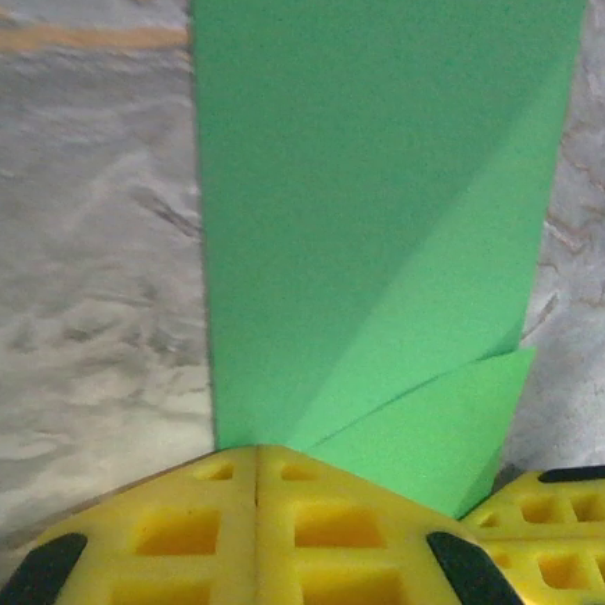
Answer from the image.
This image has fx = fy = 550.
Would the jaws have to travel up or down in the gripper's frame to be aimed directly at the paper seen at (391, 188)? Up.
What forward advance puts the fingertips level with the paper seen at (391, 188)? About 2.8 cm.
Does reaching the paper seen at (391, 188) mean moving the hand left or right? Right.
